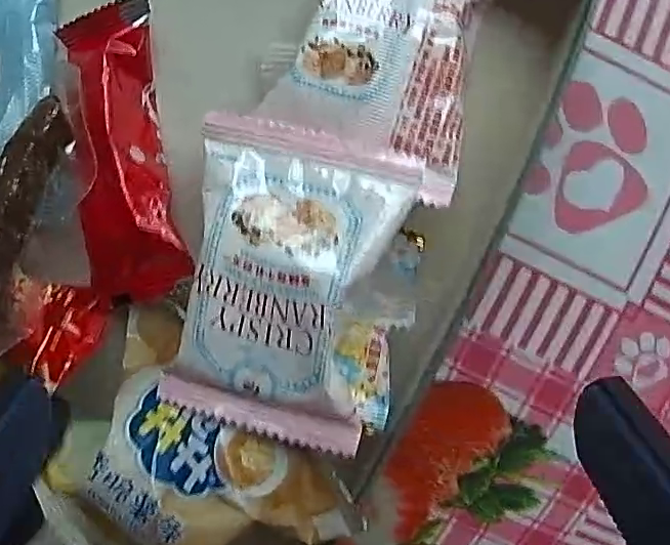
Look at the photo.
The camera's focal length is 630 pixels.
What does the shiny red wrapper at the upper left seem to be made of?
Thin plastic film
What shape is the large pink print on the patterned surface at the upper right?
An animal's paw print
Length of the straight line joining the surface at [58, 381] and the surface at [360, 37]?
~17.4 centimetres
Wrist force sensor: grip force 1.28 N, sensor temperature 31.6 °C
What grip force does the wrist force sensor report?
The sensor reports a grip force of 1.28 N.
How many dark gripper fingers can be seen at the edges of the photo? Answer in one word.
Two
